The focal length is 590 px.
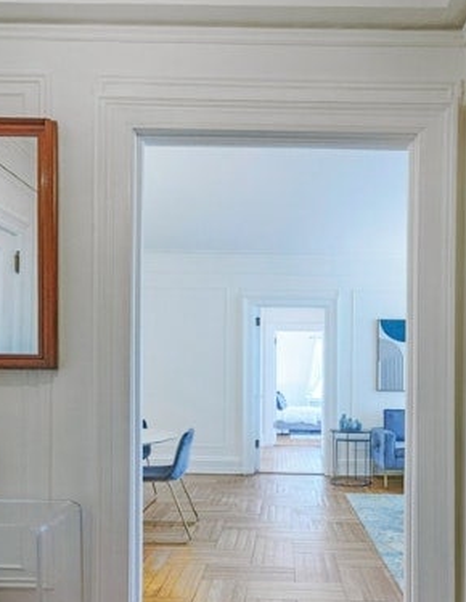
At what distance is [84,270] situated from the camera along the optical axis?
219cm

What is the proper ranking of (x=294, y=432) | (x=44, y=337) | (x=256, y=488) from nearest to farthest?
1. (x=44, y=337)
2. (x=256, y=488)
3. (x=294, y=432)

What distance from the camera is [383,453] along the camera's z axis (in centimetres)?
586

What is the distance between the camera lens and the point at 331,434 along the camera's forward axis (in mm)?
6268

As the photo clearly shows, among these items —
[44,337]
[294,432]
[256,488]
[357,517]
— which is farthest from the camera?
[294,432]

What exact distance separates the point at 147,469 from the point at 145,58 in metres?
2.76

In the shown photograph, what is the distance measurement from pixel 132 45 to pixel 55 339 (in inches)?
44.6

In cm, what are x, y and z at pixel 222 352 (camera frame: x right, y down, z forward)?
(-12, 58, 646)

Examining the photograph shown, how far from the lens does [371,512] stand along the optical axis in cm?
469

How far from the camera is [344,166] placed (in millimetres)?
4509

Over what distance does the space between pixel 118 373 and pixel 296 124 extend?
1.14m

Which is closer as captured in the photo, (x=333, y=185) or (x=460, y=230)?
(x=460, y=230)

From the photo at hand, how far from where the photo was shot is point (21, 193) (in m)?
2.17

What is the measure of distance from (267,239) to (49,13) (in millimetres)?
4125

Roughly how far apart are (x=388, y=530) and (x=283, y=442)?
6.39 meters

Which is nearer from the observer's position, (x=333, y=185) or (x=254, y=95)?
(x=254, y=95)

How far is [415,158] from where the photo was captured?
88.0 inches

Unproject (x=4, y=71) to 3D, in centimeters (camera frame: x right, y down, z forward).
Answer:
(-86, -85, 222)

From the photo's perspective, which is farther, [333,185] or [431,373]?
[333,185]

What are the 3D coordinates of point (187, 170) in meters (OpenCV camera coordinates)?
(-0.37, -1.03, 4.75)

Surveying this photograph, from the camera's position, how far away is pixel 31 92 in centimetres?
221

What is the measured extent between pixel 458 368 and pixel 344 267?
438 cm

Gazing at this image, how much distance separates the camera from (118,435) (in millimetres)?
2139
